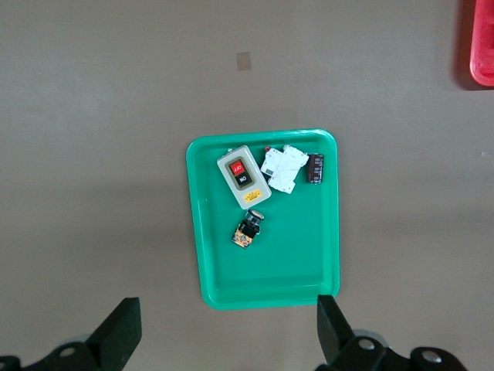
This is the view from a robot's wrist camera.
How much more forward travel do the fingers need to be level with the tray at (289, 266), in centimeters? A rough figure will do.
42
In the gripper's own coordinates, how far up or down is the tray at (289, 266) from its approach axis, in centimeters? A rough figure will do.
13 down
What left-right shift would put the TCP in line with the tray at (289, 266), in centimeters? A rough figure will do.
9 to the right
